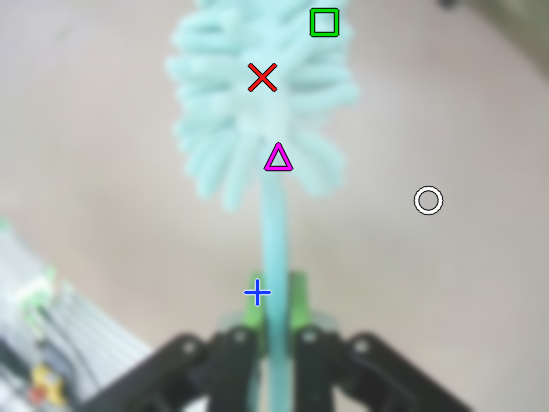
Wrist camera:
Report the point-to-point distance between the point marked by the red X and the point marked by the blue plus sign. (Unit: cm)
8.3 cm

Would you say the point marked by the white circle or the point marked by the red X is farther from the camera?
the point marked by the white circle

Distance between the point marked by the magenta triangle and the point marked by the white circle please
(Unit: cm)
17.5 cm

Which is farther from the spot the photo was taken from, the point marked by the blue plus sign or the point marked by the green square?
the point marked by the blue plus sign

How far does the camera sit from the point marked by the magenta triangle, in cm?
11.1 cm

